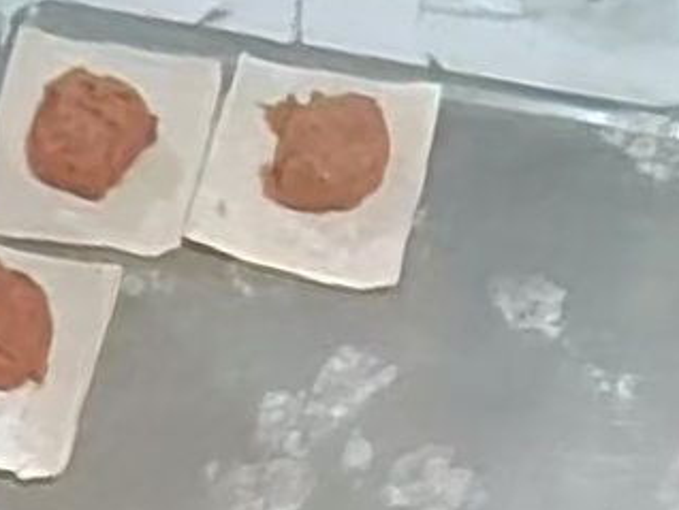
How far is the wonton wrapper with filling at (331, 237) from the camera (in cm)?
49.8
